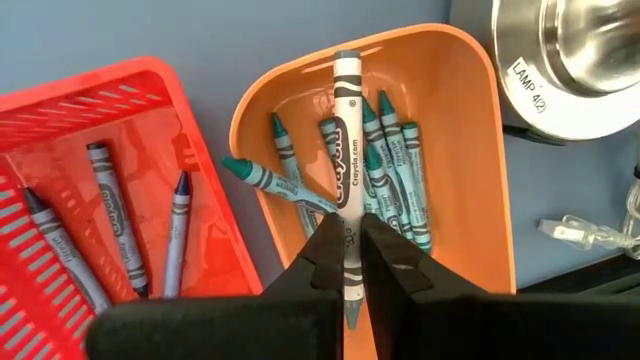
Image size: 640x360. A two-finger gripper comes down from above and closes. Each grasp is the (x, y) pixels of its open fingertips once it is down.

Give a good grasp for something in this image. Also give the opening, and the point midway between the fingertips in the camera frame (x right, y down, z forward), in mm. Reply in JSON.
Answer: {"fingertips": [[92, 228], [153, 217]], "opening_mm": 30, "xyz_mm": [-101, 22, 167]}

